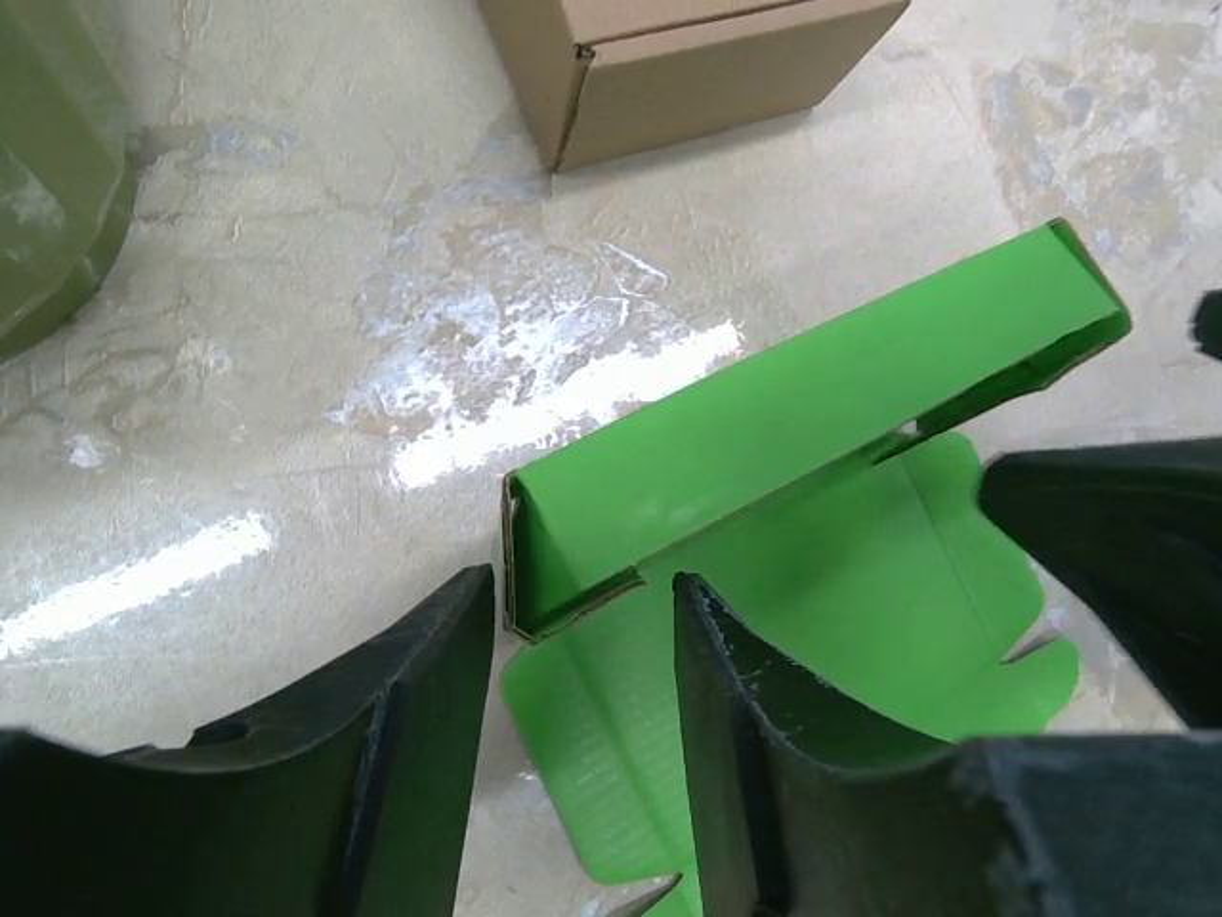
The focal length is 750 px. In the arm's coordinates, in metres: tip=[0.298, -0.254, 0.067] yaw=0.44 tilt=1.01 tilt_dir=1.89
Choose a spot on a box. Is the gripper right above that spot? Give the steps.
Box: at (617, 77)
Spot straight below the gripper: (582, 587)
Gap right in the image ≈ 0.007 m
Gap up in the image ≈ 0.116 m
Image right, in the arm's axes = (cos(yaw), sin(yaw)) = (cos(0.44), sin(0.44)) = (0.905, 0.426)
Image up, in the arm's axes = (-sin(yaw), cos(yaw)) = (-0.426, 0.905)
Move = gap right * image right + gap up * image up = 0.007 * (0.905, 0.426) + 0.116 * (-0.426, 0.905) = (-0.043, 0.108) m
Target = tip + move = (0.298, -0.254) + (-0.043, 0.108) = (0.255, -0.146) m
Distance to move = sqrt((-0.043)^2 + 0.108^2) = 0.116 m
Lined up (within 0.02 m)? 0.116 >= 0.02, so no
